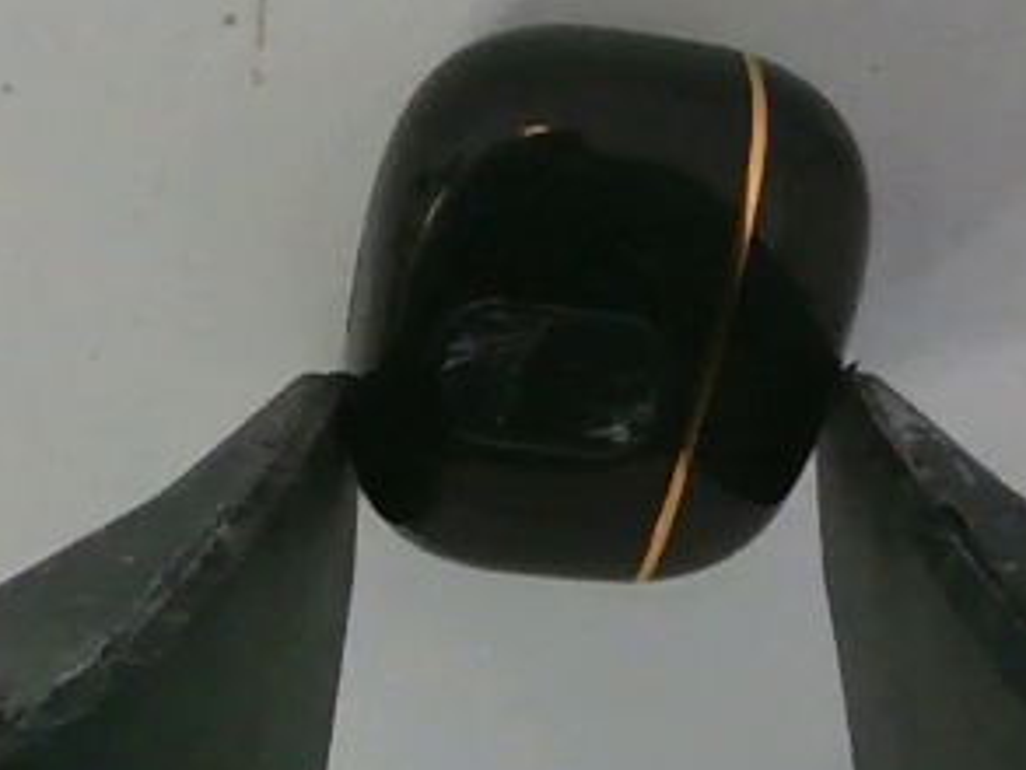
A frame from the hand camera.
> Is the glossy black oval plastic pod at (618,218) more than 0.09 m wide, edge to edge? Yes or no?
no
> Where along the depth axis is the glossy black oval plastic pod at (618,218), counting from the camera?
roughly 0.123 m
